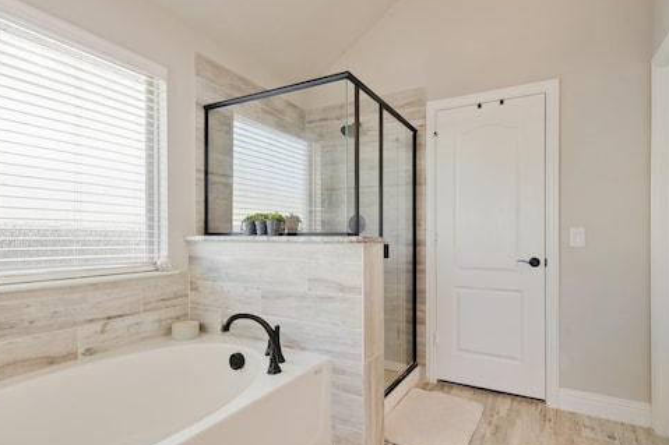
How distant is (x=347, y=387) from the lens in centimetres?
171

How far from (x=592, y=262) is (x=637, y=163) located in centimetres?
63

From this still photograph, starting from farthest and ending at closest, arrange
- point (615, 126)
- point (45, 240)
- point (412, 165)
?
point (412, 165) → point (615, 126) → point (45, 240)

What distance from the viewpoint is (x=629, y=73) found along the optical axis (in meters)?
2.21

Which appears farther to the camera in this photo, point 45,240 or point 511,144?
point 511,144

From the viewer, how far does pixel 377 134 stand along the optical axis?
2.33 metres

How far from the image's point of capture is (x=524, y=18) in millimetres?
2555

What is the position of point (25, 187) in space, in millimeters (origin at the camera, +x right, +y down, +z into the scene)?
(-1304, -143, 1593)

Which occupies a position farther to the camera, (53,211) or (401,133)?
(401,133)

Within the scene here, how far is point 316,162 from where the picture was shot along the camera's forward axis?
259 cm

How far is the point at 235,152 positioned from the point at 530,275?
212 cm

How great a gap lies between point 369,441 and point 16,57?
2270 mm

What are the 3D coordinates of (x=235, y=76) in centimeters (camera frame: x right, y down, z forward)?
(-68, -100, 260)

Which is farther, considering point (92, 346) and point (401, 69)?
point (401, 69)

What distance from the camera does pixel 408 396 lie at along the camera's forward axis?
8.07ft

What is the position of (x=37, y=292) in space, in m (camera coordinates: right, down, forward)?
(-1.27, 0.30, 1.59)

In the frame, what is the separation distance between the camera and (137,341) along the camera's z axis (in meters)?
1.95

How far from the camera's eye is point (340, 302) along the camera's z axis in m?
1.75

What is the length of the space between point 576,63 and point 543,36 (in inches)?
11.3

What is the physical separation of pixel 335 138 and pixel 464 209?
1.07 meters

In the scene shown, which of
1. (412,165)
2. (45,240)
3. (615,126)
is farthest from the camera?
(412,165)

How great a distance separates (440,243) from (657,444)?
5.28ft

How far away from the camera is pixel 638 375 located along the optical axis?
2127 mm
